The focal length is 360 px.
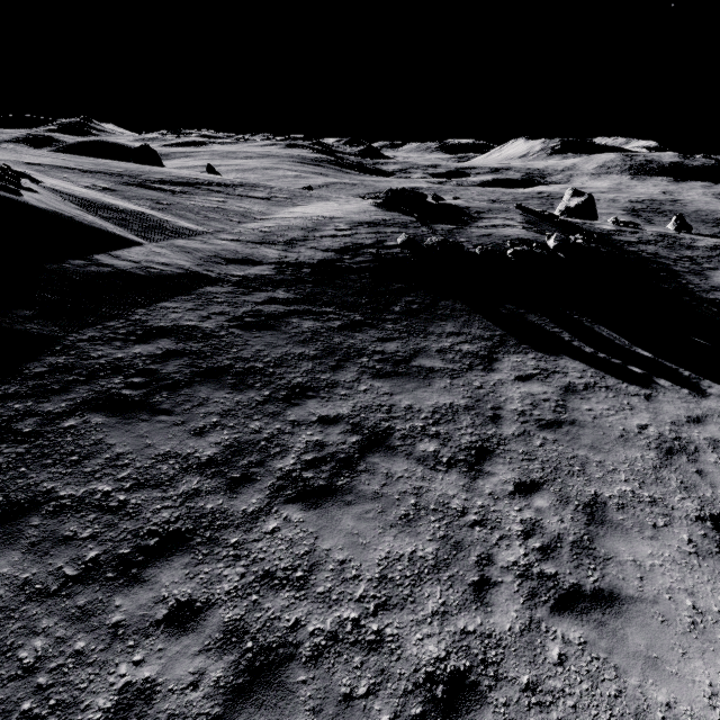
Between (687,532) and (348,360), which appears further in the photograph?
(348,360)

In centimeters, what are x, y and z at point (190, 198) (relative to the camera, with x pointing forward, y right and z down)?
(2145, -1009, -962)

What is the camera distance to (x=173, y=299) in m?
11.0

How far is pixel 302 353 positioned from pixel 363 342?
6.76ft

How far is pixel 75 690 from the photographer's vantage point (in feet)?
12.3

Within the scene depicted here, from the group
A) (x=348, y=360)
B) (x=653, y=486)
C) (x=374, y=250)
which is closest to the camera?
(x=653, y=486)

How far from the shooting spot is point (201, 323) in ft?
33.0

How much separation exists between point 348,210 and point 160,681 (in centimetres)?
2205

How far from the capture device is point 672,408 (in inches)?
370

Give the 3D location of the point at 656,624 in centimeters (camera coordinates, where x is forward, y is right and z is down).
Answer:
(493, 406, 363)

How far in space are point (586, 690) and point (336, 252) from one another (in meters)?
15.7

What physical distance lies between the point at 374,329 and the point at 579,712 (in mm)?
9336

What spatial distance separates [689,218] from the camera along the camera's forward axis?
6494 cm

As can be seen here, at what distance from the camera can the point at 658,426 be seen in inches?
343

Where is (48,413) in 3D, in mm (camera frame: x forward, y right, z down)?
(6520, -5633, 968)

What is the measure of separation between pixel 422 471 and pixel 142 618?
4.70 m

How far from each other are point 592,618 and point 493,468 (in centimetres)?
269

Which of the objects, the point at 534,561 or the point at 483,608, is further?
the point at 534,561

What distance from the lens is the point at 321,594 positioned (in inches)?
190

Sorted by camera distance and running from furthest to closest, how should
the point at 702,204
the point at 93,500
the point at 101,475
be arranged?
1. the point at 702,204
2. the point at 101,475
3. the point at 93,500

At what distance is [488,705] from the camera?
161 inches

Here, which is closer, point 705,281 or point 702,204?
point 705,281

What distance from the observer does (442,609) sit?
4879 millimetres
